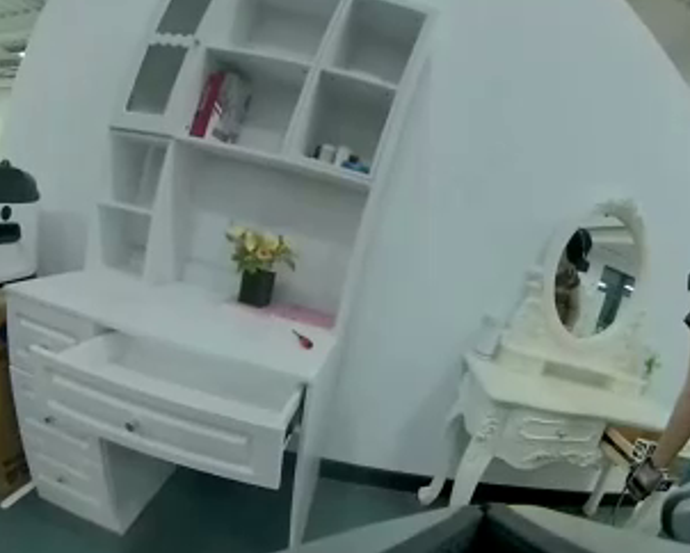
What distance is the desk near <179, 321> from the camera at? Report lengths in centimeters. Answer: 103.0 centimeters
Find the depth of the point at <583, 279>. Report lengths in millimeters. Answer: 1287 millimeters
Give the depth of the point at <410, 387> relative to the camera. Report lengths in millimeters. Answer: 1435 millimeters
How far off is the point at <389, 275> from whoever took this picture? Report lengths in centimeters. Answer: 140.8 centimeters
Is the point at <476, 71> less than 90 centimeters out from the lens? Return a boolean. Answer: false
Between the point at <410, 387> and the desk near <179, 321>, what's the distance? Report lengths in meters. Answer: 0.922 meters
